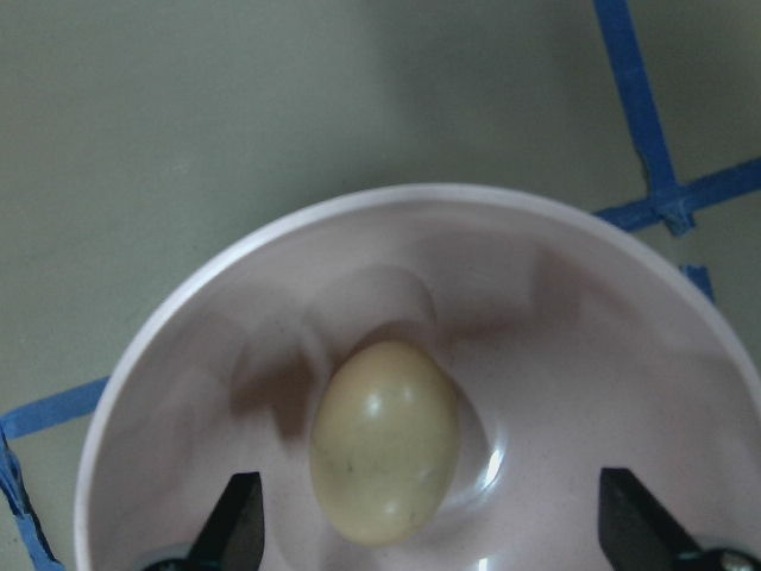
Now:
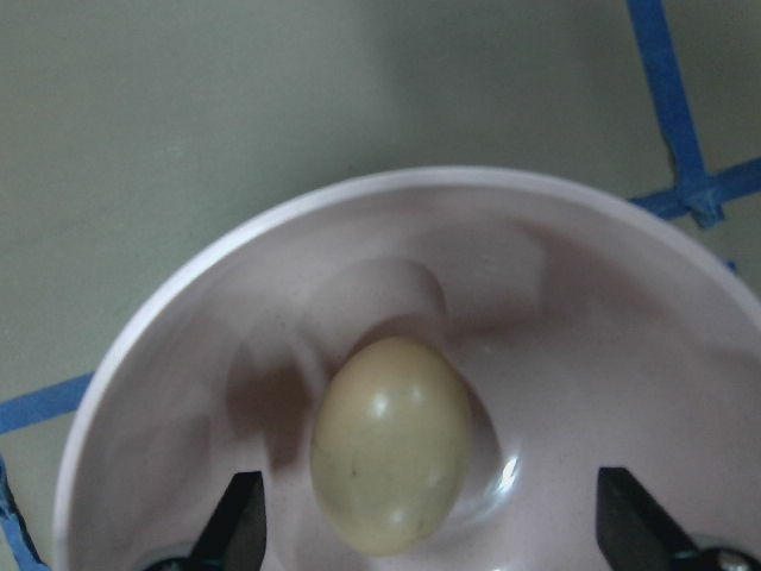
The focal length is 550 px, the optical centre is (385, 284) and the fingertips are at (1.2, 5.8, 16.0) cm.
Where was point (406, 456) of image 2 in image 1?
[398, 452]
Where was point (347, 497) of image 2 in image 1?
[344, 492]
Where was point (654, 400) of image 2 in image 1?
[631, 397]
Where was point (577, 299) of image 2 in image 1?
[556, 305]
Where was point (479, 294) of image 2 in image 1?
[466, 300]
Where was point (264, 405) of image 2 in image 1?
[266, 403]
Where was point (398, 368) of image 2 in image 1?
[390, 370]
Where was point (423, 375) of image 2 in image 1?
[414, 377]
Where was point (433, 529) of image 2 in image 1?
[425, 521]
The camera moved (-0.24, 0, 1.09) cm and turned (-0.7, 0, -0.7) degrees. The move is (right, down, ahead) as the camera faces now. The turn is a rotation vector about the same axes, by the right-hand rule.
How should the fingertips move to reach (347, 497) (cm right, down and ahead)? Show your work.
In image 1: (344, 492)
Lens distortion: small, but there's too little parallax to triangulate reliably
Depth ≈ 14.1 cm
Right of the camera = (x - centre x) * depth / focal length = (347 - 385) * 14.1 / 550 = -1.0 cm
Down from the camera = (y - centre y) * depth / focal length = (497 - 284) * 14.1 / 550 = 5.5 cm
From the fingertips = (right, down, depth) - fingertips = (-1.0, 5.5, 14.1) - (1.2, 5.8, 16.0) = (-2.2, -0.3, -1.9) cm
Between the fingers? maybe
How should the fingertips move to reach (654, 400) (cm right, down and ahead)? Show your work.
In image 1: (631, 397)
Lens distortion: small
With the camera's turn undone = (631, 397) rotated by (0.7, 0, 0.7) degrees = (629, 393)
Shift in x = 629 - 654 = -25 px
Pixels from centre = 629 - 385 = 244 px
Depth = (focal length * move right - pixels from centre * move ahead) / shift = (550 * (-0.24) - 244 * 1.09) / (-25) = (-132 - 265.96) / (-25) = -397.96 / (-25) = 15.9 cm
Right of the camera = (x - centre x) * depth / focal length = (654 - 385) * 15.9 / 550 = 7.8 cm
Down from the camera = (y - centre y) * depth / focal length = (400 - 284) * 15.9 / 550 = 3.4 cm
From the fingertips = (right, down, depth) - fingertips = (7.8, 3.4, 15.9) - (1.2, 5.8, 16.0) = (6.6, -2.4, -0.1) cm
Between the fingers? no
